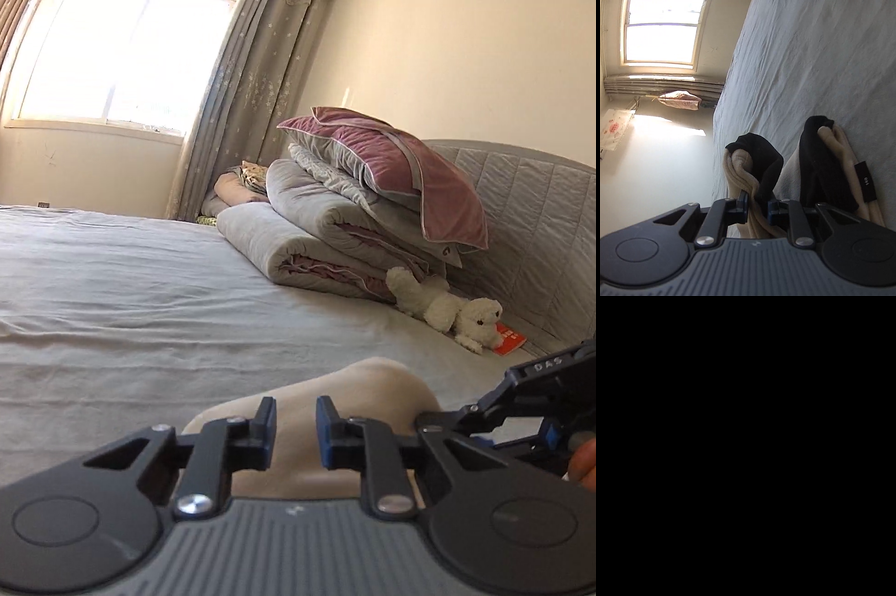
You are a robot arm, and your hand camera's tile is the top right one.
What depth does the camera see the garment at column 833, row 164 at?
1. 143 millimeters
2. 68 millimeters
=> 1.
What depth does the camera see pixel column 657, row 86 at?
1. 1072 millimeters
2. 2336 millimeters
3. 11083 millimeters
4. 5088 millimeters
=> 2.
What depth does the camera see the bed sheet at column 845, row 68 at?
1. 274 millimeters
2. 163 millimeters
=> 2.
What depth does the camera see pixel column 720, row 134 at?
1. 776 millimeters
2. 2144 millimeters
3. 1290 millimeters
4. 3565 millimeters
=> 3.
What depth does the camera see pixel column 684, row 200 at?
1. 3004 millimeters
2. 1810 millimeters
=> 2.
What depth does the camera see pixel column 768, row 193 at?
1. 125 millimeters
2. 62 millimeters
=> 1.
